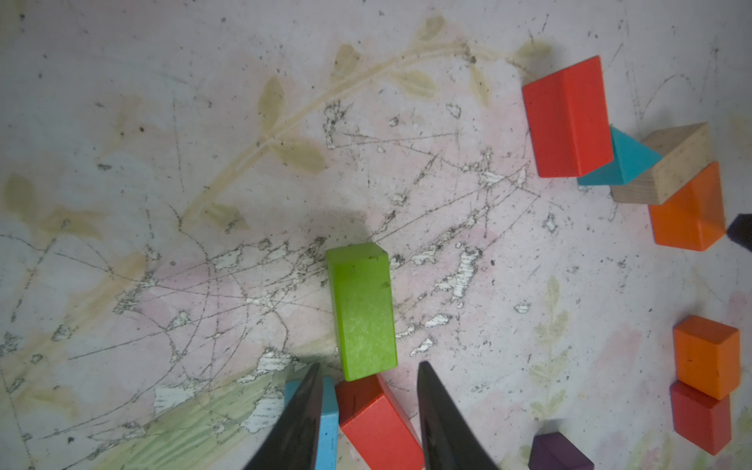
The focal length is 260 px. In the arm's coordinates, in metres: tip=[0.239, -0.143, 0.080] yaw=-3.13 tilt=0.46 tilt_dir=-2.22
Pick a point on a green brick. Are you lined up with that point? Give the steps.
Green brick: at (362, 311)
Spot straight below the gripper: (348, 327)
Gap right in the picture ~ 0.007 m
Gap up in the picture ~ 0.007 m
Picture right, in the arm's axes = (cos(yaw), sin(yaw)) = (cos(-3.13), sin(-3.13)) = (-1.000, -0.012)
Picture up, in the arm's axes = (-sin(yaw), cos(yaw)) = (0.012, -1.000)
Move = gap right * picture right + gap up * picture up = 0.007 * (-1.000, -0.012) + 0.007 * (0.012, -1.000) = (-0.007, -0.007) m
Goal = tip + move = (0.239, -0.143) + (-0.007, -0.007) = (0.232, -0.150) m
Distance to move = sqrt((-0.007)**2 + (-0.007)**2) = 0.010 m
Lined up (within 0.02 m)? 0.010 < 0.02, so yes
